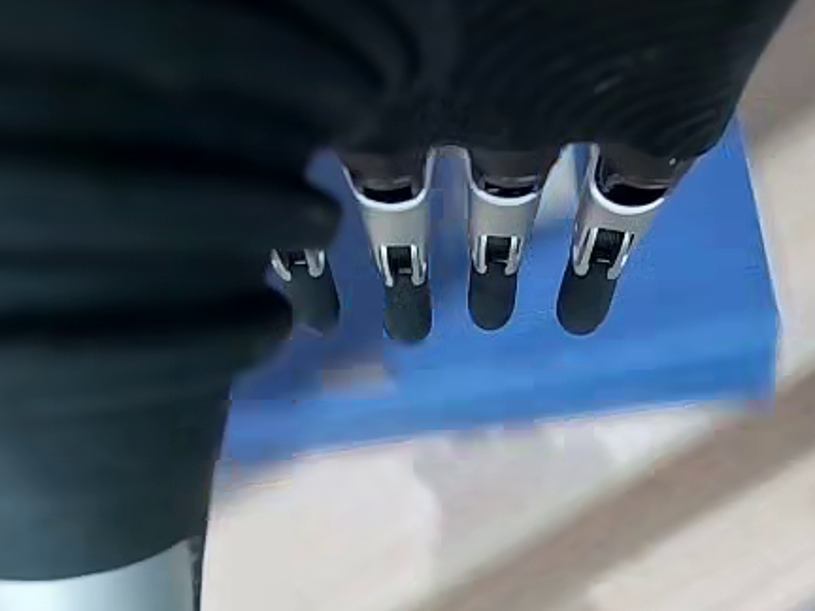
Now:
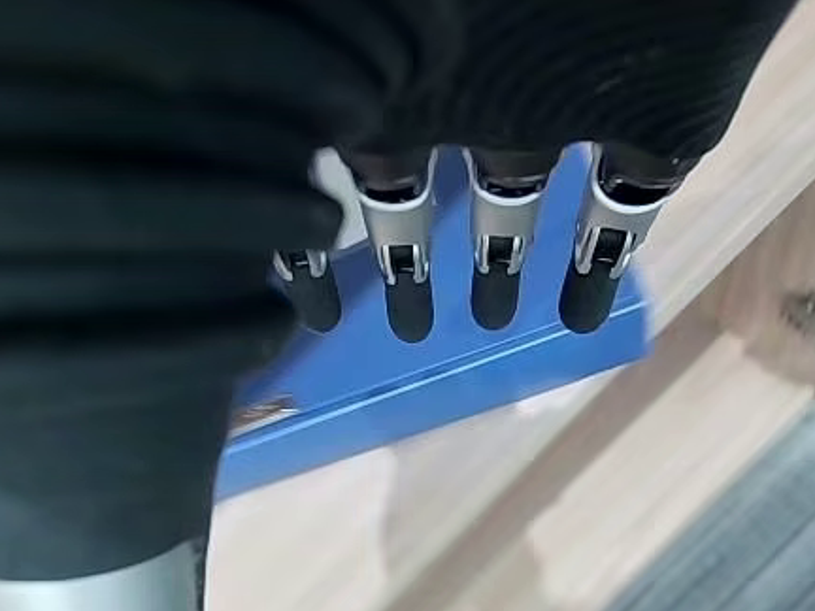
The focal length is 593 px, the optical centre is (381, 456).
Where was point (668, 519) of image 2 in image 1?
[762, 607]
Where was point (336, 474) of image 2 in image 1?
[420, 446]
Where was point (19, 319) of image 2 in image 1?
on the gripper
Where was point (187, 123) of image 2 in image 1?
on the gripper
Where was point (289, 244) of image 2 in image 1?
on the gripper
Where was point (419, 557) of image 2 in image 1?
[481, 537]
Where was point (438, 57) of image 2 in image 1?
on the gripper
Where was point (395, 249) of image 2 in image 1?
on the gripper
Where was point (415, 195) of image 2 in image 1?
on the gripper
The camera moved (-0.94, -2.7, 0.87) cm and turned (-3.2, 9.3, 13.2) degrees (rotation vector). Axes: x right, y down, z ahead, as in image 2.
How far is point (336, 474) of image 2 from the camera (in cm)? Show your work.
Same point in image 1: (420, 446)
Lens distortion: small
With the camera's turn undone = (420, 446) rotated by (3.2, -9.3, -13.2) degrees = (317, 415)
Shift in y = 415 − 474 = -59 px
Pixels from centre = 415 − 456 = -41 px
Depth = (focal length × move down − pixels from centre × move ahead) / shift = (593 × (-2.7) − (-41) × 0.87) / (-59) = (-1601.1 − (-35.67)) / (-59) = -1565.43 / (-59) = 26.5 cm
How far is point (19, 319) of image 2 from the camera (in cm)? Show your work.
Same point in image 1: it moves with the camera, so can't triangulate
Depth ≈ 4.9 cm
